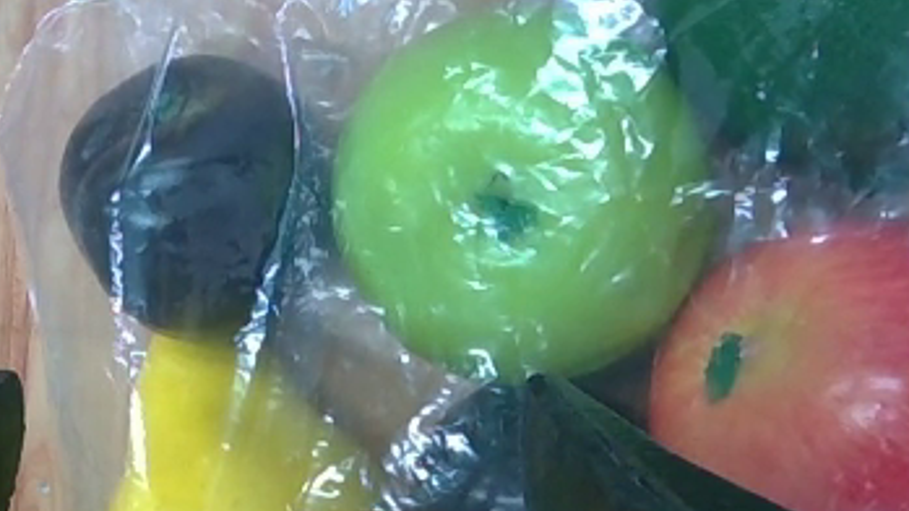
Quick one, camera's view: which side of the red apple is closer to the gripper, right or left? left
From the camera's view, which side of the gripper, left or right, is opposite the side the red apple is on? left
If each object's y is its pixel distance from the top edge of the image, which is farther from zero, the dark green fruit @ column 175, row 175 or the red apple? the red apple
